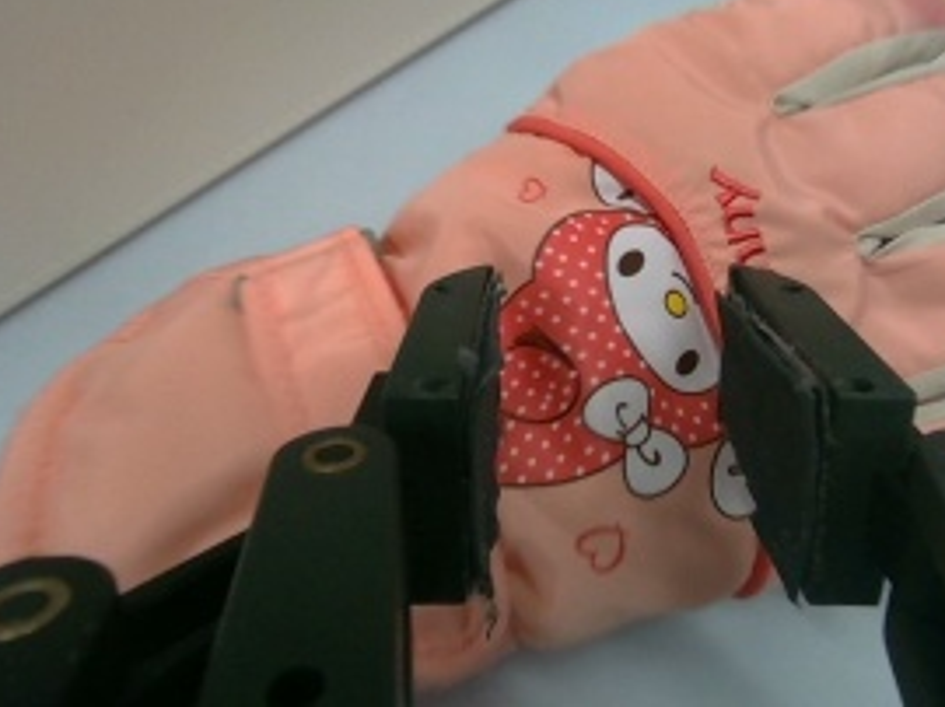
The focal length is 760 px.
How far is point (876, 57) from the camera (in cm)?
13.7
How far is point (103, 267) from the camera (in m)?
0.179
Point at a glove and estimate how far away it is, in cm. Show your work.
Position in the image: (775, 138)
Endpoints: (481, 152), (621, 625)
Size in pixels = √((621 - 481)² + (625 - 152)²) = 493 px
Real size ≈ 7.6 cm
Distance = focal length · real size / size in pixels = 760 · 7.6 / 493 = 11.7 cm
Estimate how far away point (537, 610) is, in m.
0.109
